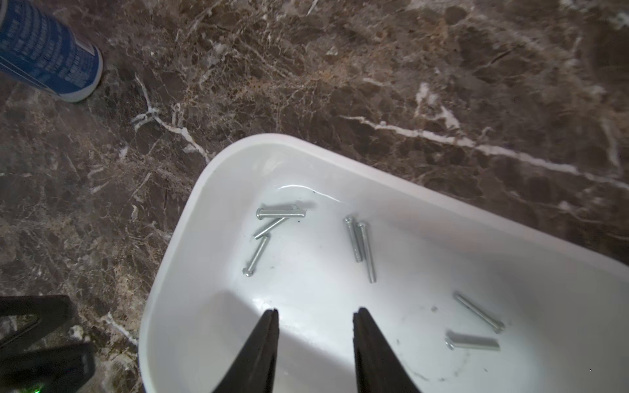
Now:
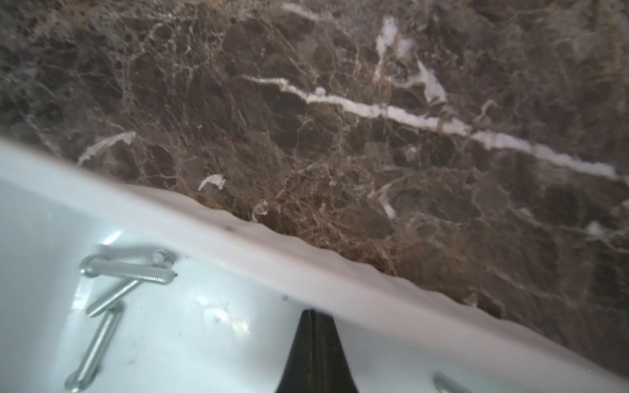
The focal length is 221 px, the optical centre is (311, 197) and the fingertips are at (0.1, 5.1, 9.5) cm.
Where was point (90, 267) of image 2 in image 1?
[261, 213]
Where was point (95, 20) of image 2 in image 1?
[265, 89]
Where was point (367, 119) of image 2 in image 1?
[410, 138]
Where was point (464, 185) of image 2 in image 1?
[472, 176]
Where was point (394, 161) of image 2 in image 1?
[427, 161]
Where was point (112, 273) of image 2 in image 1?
[271, 215]
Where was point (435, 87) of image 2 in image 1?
[452, 120]
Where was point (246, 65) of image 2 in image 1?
[341, 110]
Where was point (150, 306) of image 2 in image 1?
[285, 236]
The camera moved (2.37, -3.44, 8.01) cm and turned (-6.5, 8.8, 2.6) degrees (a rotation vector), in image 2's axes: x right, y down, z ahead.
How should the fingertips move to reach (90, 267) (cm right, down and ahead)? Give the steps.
In image 1: (261, 213)
Lens distortion: small
Corrected for the turn = (261, 213) rotated by (6.5, -8.8, -2.6) degrees = (224, 191)
Disparity in x = 224 - 90 = 134 px
Pixels from centre = 224 - 311 = -87 px
Depth = (focal length * move right - pixels from centre * move ahead) / disparity = (221 * 2.37 - (-87) * 8.01) / 134 = (523.77 - (-696.87)) / 134 = 1220.64 / 134 = 9.1 cm
Right of the camera: about -9.1 cm
Down from the camera: about 2.7 cm
From the fingertips = (right, down, depth) - fingertips = (-9.1, 2.7, 9.1) - (0.1, 5.1, 9.5) = (-9.2, -2.4, -0.4) cm
If I closed now, would that point be between the fingertips? no
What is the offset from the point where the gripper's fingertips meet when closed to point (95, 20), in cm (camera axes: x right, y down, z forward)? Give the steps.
In image 1: (265, 89)
Lens distortion: small
Corrected for the turn = (265, 89) rotated by (6.5, -8.8, -2.6) degrees = (217, 53)
Disparity in x = 217 - 95 = 122 px
Pixels from centre = 217 - 311 = -94 px
Depth = (focal length * move right - pixels from centre * move ahead) / disparity = (221 * 2.37 - (-94) * 8.01) / 122 = (523.77 - (-752.94)) / 122 = 1276.71 / 122 = 10.5 cm
Right of the camera: about -10.3 cm
Down from the camera: about -7.9 cm
From the fingertips = (right, down, depth) - fingertips = (-10.3, -7.9, 10.5) - (0.1, 5.1, 9.5) = (-10.4, -13.0, 1.0) cm
If I closed now, would that point be between the fingertips? no
